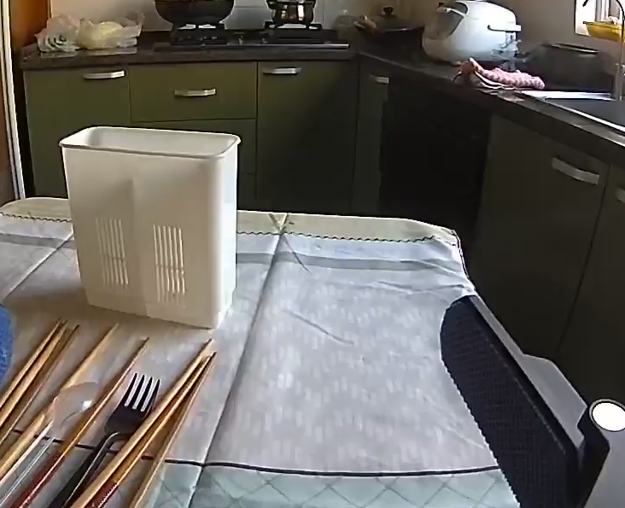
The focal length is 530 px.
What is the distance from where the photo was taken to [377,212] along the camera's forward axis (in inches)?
74.26

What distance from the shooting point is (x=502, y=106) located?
109.8 centimetres

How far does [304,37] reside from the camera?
6.671 ft

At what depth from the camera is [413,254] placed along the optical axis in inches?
23.40

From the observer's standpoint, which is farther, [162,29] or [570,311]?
[162,29]

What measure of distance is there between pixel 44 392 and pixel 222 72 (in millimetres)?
1643

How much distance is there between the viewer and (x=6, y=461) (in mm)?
279

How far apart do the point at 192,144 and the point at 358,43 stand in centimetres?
171.9

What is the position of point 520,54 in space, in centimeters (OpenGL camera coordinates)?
(71.6, 62.3, -156.8)

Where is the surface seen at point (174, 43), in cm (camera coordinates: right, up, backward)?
(-51.7, 79.8, -184.5)

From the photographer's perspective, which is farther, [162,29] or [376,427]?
[162,29]

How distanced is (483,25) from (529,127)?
687mm

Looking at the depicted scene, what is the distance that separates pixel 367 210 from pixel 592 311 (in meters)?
1.211

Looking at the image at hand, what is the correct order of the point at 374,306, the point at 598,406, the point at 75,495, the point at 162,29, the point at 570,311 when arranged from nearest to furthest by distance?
the point at 598,406 < the point at 75,495 < the point at 374,306 < the point at 570,311 < the point at 162,29

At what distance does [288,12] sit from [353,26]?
15.82 inches

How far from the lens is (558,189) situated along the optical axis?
3.140 ft

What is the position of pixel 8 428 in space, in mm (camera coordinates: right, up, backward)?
(-201, -130, -308)

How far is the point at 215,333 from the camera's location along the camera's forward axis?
0.444 meters

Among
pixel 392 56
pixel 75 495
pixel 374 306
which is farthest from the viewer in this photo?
pixel 392 56

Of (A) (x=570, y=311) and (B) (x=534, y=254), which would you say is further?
(B) (x=534, y=254)

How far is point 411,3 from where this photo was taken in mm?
2263

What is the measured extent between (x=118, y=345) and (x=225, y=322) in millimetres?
97

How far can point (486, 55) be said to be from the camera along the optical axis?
5.089 feet
